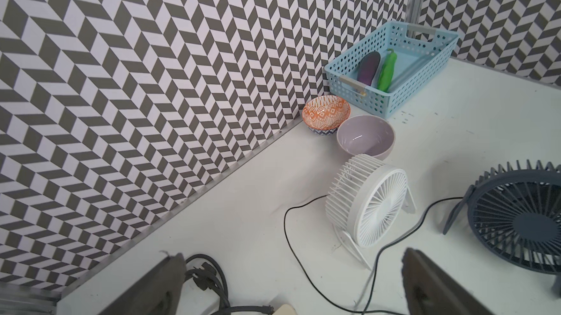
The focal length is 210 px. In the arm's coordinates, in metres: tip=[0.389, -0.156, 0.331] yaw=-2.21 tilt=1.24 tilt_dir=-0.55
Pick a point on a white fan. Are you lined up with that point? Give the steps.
White fan: at (372, 200)
Spot straight below the gripper: below the image
Gap right in the image ≈ 0.101 m
Gap up in the image ≈ 0.117 m
Image right, in the arm's axes = (cos(yaw), sin(yaw)) = (cos(-2.21), sin(-2.21)) = (-0.597, -0.803)
Image up, in the arm's axes = (-sin(yaw), cos(yaw)) = (0.803, -0.597)
Move = gap right × image right + gap up × image up = 0.101 × (-0.597, -0.803) + 0.117 × (0.803, -0.597) = (0.034, -0.151) m
New position = tip + move = (0.389, -0.156) + (0.034, -0.151) = (0.423, -0.307) m
Distance to move = √(0.034² + (-0.151)²) = 0.155 m
Lined up (within 0.02 m)? 0.155 ≥ 0.02, so no
